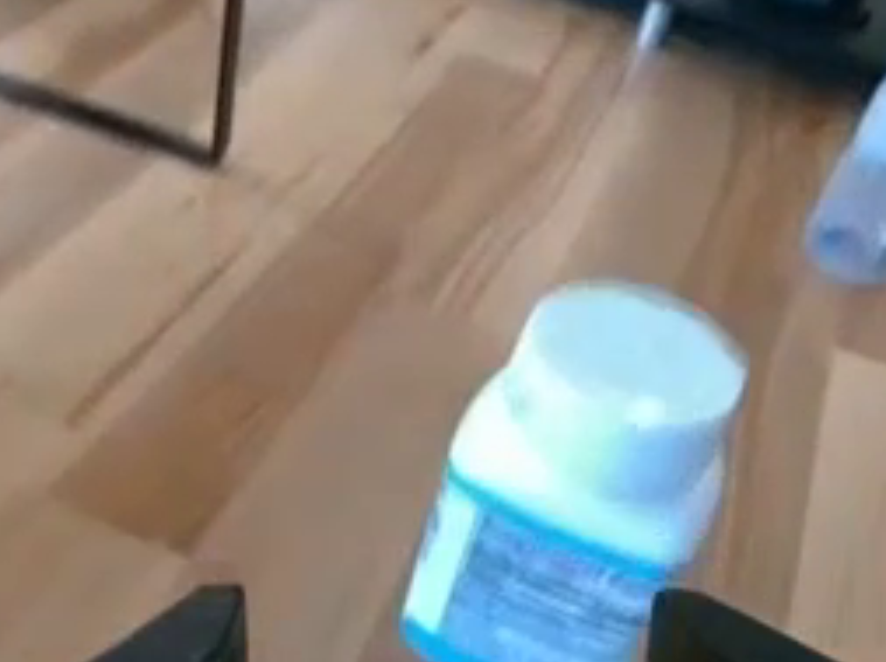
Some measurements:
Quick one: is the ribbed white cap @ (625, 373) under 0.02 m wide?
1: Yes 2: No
2

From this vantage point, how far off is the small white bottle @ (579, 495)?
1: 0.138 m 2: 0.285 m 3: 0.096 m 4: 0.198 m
4

